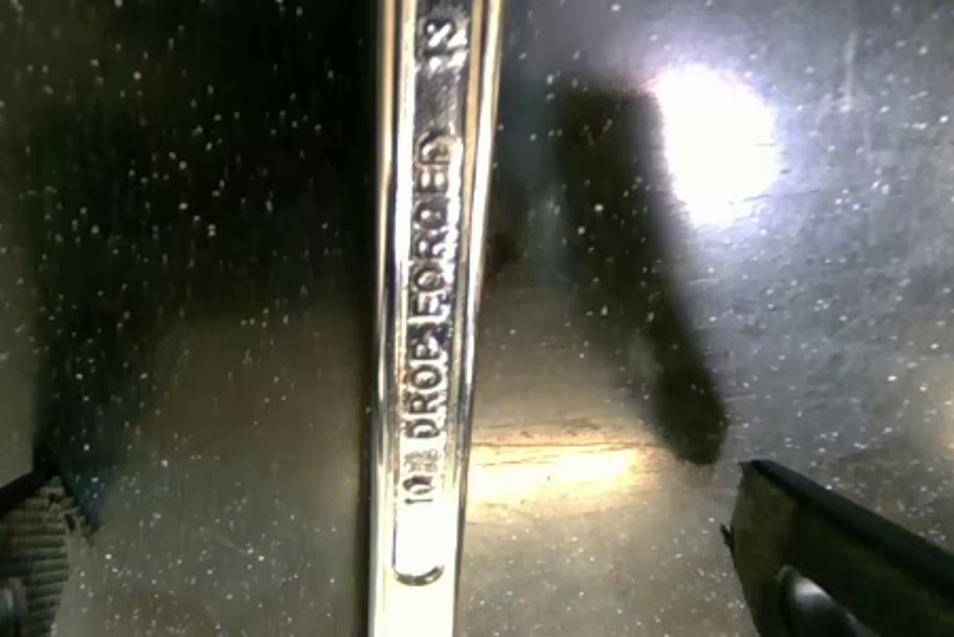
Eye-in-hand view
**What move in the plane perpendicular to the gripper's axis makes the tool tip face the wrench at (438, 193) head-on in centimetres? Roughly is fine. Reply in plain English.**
Jog 1 centimeter right and 5 centimeters up.

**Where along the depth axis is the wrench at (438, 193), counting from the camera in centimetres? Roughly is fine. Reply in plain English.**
It's 8 centimeters away.

